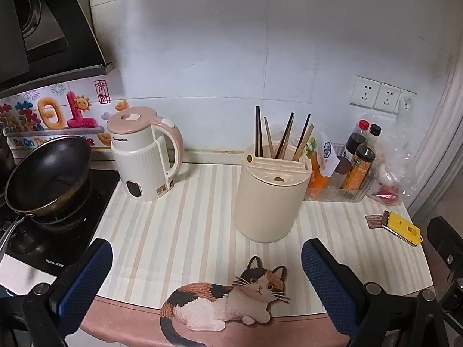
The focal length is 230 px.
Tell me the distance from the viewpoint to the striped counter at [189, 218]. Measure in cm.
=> 60.2 cm
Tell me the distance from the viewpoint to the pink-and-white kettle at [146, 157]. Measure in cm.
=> 56.0 cm
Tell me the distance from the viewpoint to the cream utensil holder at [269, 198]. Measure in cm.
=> 43.0 cm
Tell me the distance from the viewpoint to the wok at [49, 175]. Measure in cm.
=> 62.8 cm
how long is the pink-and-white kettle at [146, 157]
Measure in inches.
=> 10.3 in
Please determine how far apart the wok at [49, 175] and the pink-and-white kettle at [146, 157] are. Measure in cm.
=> 37.5 cm
